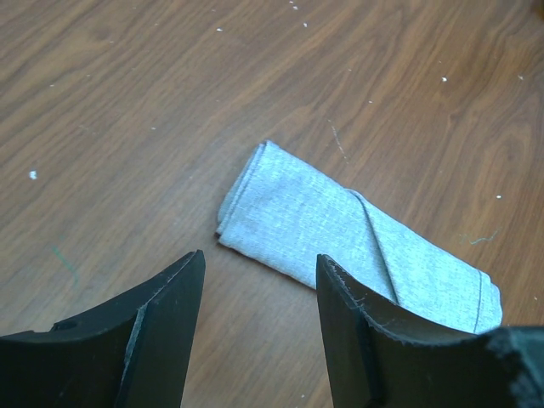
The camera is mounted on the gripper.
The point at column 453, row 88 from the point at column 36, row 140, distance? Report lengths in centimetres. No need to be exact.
It's about 40 cm.
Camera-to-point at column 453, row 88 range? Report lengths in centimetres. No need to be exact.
The depth is 36 cm.
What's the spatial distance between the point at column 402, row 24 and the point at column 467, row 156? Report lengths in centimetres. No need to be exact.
Roughly 16 cm.
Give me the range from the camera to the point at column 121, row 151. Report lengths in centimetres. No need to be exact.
Around 25 cm.
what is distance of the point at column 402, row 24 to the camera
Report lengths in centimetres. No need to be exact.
Its depth is about 36 cm.
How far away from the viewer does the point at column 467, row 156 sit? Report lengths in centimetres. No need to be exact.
Estimated at 35 cm.
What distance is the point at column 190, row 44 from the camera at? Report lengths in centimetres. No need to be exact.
The depth is 28 cm.
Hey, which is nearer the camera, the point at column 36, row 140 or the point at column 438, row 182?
The point at column 36, row 140 is in front.
